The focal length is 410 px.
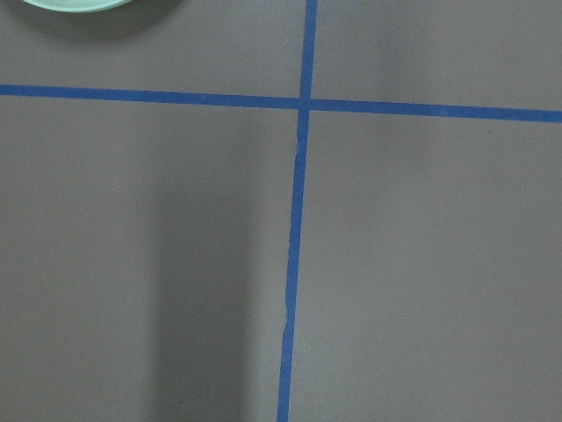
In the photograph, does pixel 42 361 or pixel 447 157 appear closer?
pixel 447 157

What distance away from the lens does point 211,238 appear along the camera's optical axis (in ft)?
1.236

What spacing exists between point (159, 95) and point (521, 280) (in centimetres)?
37.0

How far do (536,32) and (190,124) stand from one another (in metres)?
0.320

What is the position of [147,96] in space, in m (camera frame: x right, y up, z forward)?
(-0.123, 0.105, 0.375)

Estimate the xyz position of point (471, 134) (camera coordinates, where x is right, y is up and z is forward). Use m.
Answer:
(0.171, 0.067, 0.362)

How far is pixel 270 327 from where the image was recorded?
1.236 feet

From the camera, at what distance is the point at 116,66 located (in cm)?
37.6

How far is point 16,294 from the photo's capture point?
0.388 metres

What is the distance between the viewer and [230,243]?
376 millimetres

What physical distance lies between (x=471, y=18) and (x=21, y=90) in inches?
16.48

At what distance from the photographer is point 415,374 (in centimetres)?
37.1

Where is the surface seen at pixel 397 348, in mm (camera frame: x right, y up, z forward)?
(107, -127, 371)

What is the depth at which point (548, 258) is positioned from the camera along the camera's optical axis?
1.189ft

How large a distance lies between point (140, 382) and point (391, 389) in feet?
0.774

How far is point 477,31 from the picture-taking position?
359mm

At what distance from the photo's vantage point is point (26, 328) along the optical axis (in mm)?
388

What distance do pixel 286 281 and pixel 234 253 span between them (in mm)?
55

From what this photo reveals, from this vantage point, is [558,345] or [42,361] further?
[42,361]

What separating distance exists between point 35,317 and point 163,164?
0.633 ft
